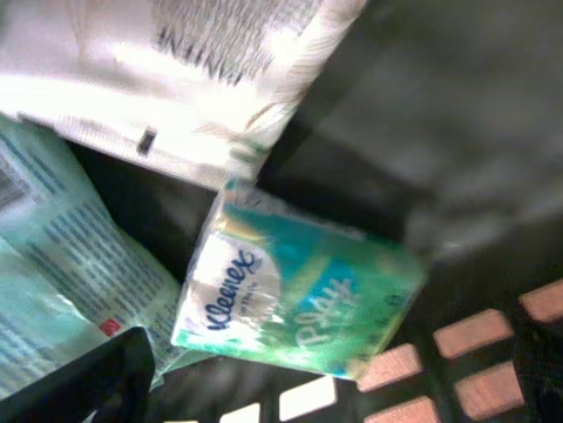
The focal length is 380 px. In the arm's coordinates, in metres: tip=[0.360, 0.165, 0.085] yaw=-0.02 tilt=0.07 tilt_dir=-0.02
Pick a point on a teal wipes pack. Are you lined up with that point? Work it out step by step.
Teal wipes pack: pixel (303, 288)
Spot straight below the gripper: (327, 274)
Gap right in the image ≈ -0.008 m
Gap up in the image ≈ -0.003 m
Image right, in the arm's axes = (cos(yaw), sin(yaw)) = (cos(-0.02), sin(-0.02)) = (1.000, -0.020)
Image up, in the arm's axes = (-sin(yaw), cos(yaw)) = (0.020, 1.000)
Move = gap right × image right + gap up × image up = -0.008 × (1.000, -0.020) + (-0.003) × (0.020, 1.000) = (-0.008, -0.003) m
New position = tip + move = (0.360, 0.165) + (-0.008, -0.003) = (0.352, 0.162) m
Length of the move = √((-0.008)² + (-0.003)²) = 0.009 m
Lined up (within 0.02 m)? 0.009 < 0.02, so yes
